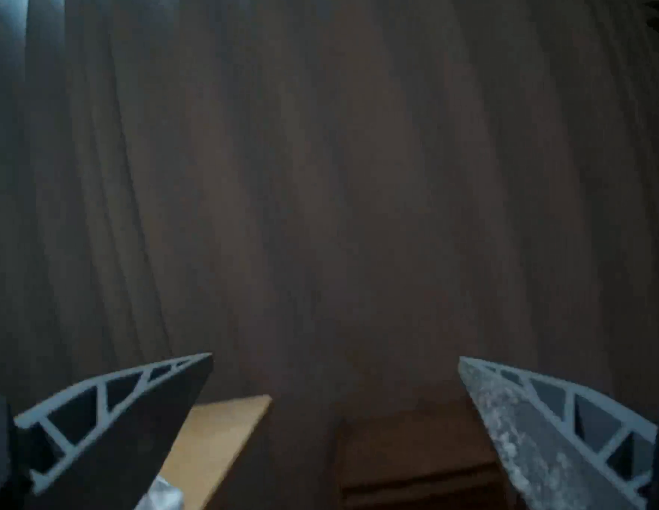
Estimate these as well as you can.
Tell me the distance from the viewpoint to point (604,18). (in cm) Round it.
Around 86 centimetres

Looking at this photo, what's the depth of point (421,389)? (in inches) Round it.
Around 41 inches

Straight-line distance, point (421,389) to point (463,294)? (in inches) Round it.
Around 12 inches

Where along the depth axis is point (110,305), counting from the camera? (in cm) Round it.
Around 104 centimetres

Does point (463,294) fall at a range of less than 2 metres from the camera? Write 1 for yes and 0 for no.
1

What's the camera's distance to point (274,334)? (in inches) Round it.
Around 40 inches

